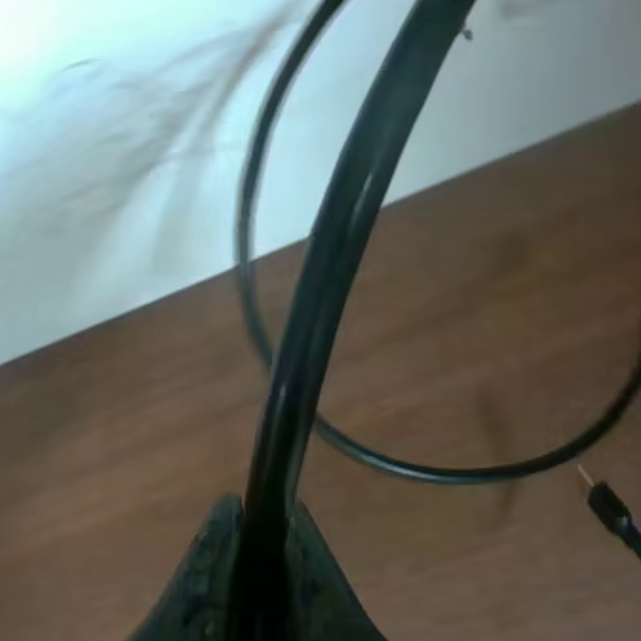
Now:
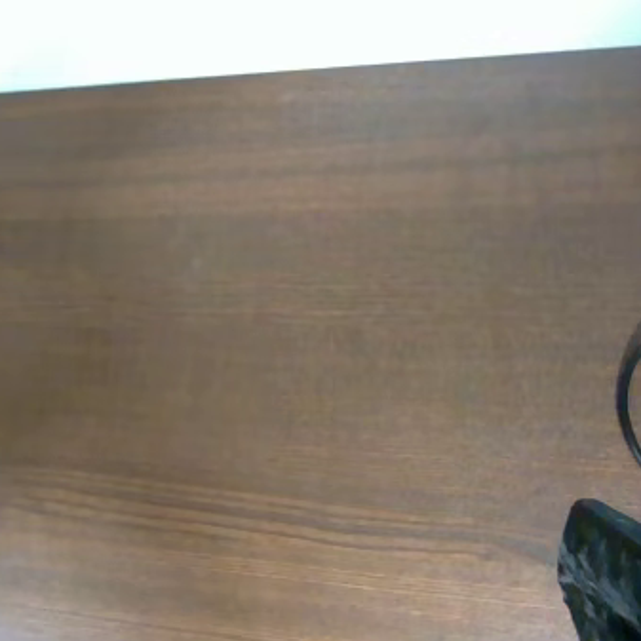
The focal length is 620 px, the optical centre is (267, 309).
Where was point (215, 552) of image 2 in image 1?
out of view
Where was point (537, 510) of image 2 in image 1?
out of view
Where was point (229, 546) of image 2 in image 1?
out of view
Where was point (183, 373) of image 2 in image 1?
out of view
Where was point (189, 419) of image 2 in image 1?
out of view
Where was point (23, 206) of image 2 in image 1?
out of view
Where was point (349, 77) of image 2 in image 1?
[79, 342]
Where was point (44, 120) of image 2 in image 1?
out of view
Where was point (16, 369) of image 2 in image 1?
out of view
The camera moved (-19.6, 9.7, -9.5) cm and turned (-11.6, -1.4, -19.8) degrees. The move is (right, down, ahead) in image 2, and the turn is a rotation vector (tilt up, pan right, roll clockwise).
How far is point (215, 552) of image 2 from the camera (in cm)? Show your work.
In image 1: out of view, so can't triangulate
Estimated depth ~ 47.2 cm
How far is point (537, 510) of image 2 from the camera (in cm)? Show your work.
In image 1: out of view, so can't triangulate
Estimated depth ~ 43.7 cm
